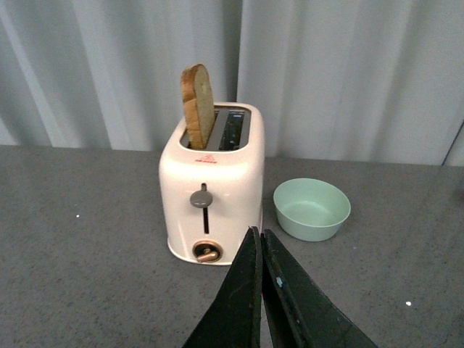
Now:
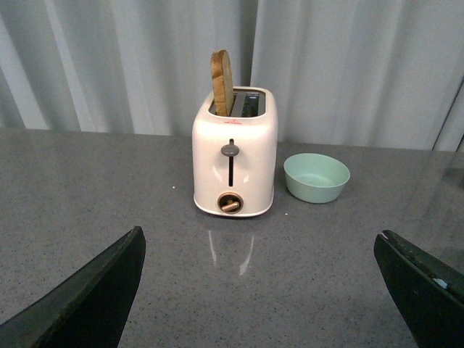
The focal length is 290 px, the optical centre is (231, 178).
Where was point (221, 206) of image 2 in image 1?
[197, 256]
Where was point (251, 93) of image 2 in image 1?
[236, 110]
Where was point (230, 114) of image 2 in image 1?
[206, 143]
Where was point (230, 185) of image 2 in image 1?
[206, 233]
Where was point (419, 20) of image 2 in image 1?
[432, 21]
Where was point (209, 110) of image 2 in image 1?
[181, 141]
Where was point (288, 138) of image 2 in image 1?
[281, 152]
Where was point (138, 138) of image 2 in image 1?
[114, 155]
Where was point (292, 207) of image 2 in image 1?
hidden
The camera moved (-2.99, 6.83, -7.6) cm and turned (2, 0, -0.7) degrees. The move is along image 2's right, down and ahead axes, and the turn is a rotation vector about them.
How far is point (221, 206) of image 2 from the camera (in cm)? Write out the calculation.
In image 1: (197, 256)
Lens distortion: small
With the camera's turn undone = (197, 256) rotated by (-2, 0, 0.7) degrees = (196, 267)
Disparity in y = 267 − 206 = 61 px
Pixels from centre = 267 − 178 = 89 px
Depth = (focal length × move down − pixels from centre × move ahead) / disparity = (290 × 6.83 − 89 × (-7.6)) / 61 = (1980.7 − (-676.4)) / 61 = 2657.1 / 61 = 43.6 cm
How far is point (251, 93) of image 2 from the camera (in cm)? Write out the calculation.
In image 1: (236, 110)
Lens distortion: small
With the camera's turn undone = (236, 110) rotated by (-2, 0, 0.7) degrees = (237, 121)
Disparity in y = 121 − 93 = 28 px
Pixels from centre = 121 − 178 = -57 px
Depth = (focal length × move down − pixels from centre × move ahead) / disparity = (290 × 6.83 − (-57) × (-7.6)) / 28 = (1980.7 − 433.2) / 28 = 1547.5 / 28 = 55.3 cm
